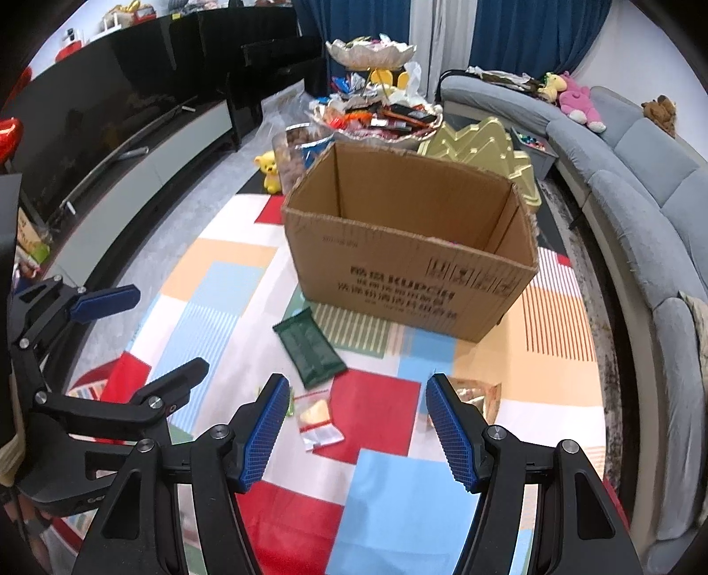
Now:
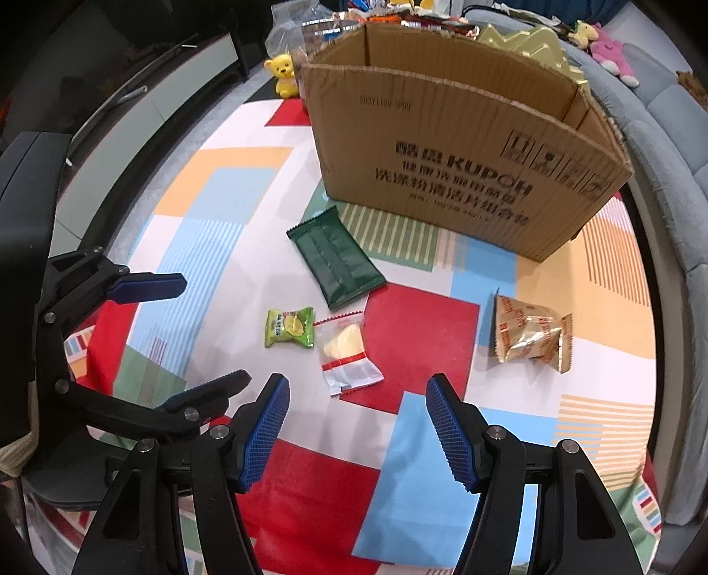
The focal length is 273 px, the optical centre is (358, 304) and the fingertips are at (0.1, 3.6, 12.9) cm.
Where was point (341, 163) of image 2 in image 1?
[312, 277]
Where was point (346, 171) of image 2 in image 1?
[316, 282]
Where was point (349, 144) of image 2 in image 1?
[317, 265]
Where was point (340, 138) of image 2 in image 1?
[310, 261]
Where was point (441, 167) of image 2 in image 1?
[384, 283]
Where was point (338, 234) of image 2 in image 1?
[311, 331]
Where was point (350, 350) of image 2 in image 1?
[320, 417]
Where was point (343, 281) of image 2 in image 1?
[315, 367]
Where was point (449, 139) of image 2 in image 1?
[387, 265]
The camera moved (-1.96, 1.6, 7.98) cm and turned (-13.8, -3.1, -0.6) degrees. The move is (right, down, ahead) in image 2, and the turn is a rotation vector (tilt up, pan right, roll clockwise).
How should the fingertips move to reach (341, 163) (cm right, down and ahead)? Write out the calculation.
In image 1: (312, 277)
Lens distortion: too large to triangulate
Depth by eye: about 20.7 cm
Right of the camera: about -1.4 cm
Down from the camera: about -11.8 cm
Offset = (right, down, depth) - fingertips = (-1.4, -11.8, 20.7) - (0.1, 3.6, 12.9) = (-1.5, -15.4, 7.8) cm
Between the fingers? no
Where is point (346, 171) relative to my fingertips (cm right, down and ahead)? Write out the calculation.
In image 1: (316, 282)
Lens distortion: too large to triangulate
Depth by eye: about 21.6 cm
Right of the camera: about -1.0 cm
Down from the camera: about -11.5 cm
Offset = (right, down, depth) - fingertips = (-1.0, -11.5, 21.6) - (0.1, 3.6, 12.9) = (-1.1, -15.1, 8.7) cm
Between the fingers? no
